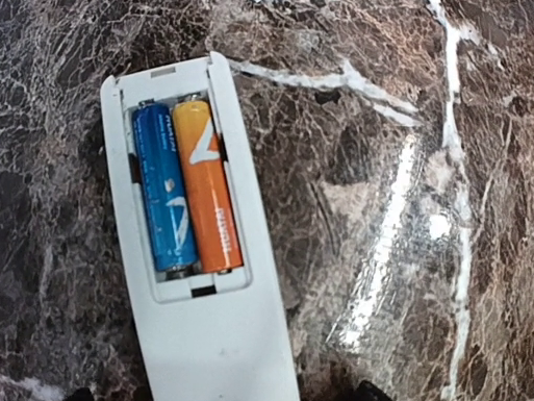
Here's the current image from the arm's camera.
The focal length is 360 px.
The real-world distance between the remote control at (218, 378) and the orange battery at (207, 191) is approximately 4.4 cm.
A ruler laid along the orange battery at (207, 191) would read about 4.3 cm.
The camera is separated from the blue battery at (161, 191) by 8.5 cm.
